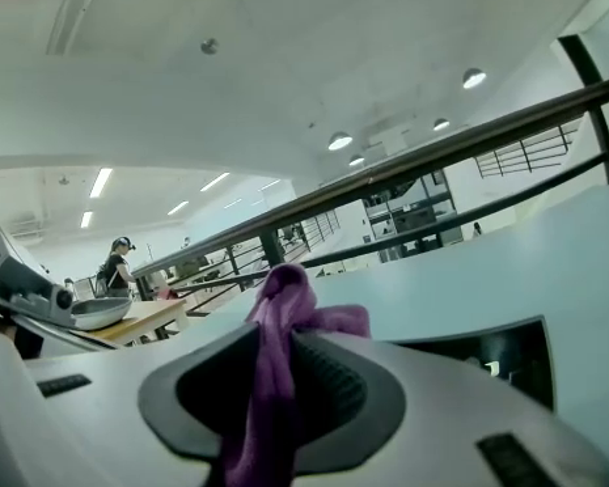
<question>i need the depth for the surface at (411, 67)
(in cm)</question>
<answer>Close to 297.8 cm.</answer>
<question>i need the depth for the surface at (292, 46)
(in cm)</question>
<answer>Close to 212.0 cm.</answer>
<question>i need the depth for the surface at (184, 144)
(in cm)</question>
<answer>Close to 220.1 cm.</answer>
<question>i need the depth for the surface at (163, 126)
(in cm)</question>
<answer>Close to 188.1 cm.</answer>
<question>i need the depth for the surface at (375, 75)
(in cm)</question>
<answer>Close to 313.8 cm.</answer>
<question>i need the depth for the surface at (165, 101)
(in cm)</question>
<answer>Close to 181.4 cm.</answer>
